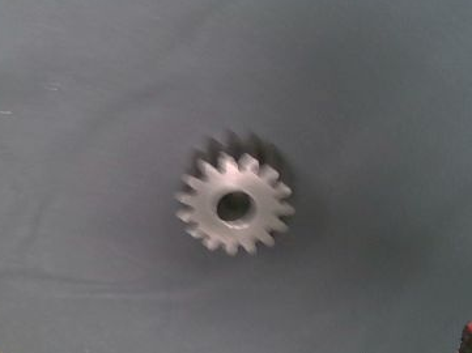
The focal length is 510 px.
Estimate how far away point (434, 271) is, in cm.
21.8
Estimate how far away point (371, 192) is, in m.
0.202
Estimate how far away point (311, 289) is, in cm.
23.1
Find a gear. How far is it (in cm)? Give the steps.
Location: (236, 195)
Edge pixels: (182, 202), (291, 195)
Apparent size = sqrt((291 - 182)^2 + (202 - 195)^2) = 109 px
Actual size: about 4.0 cm
Distance from the camera = focal length * actual size / apparent size = 510 * 4.0 / 109 = 18.7 cm
